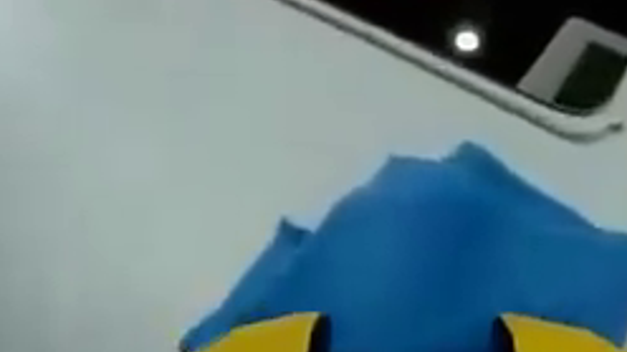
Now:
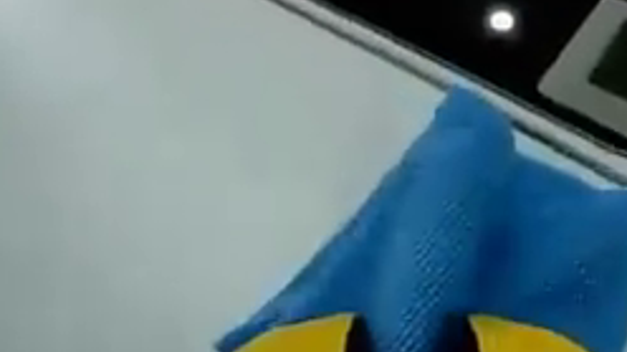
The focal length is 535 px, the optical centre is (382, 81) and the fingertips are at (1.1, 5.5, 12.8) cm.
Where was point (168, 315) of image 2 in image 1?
[152, 295]
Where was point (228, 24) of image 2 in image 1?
[218, 19]
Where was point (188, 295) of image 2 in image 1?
[171, 275]
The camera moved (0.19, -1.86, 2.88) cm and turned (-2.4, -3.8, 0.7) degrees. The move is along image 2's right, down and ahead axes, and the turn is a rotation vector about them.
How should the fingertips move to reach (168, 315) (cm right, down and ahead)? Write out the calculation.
Same point in image 1: (152, 295)
Lens distortion: too large to triangulate
Depth by eye ≈ 13.4 cm
Right of the camera ≈ -6.1 cm
Down from the camera ≈ 6.7 cm
From the fingertips = (right, down, depth) - fingertips = (-6.1, 6.7, 13.4) - (1.1, 5.5, 12.8) = (-7.2, 1.2, 0.6) cm
Is that point where the fingertips would close? no
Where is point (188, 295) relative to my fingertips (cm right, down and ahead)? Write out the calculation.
Same point in image 1: (171, 275)
Lens distortion: too large to triangulate
Depth by eye ≈ 13.8 cm
Right of the camera ≈ -5.6 cm
Down from the camera ≈ 6.1 cm
From the fingertips = (right, down, depth) - fingertips = (-5.6, 6.1, 13.8) - (1.1, 5.5, 12.8) = (-6.7, 0.6, 1.0) cm
Is that point where the fingertips would close? no
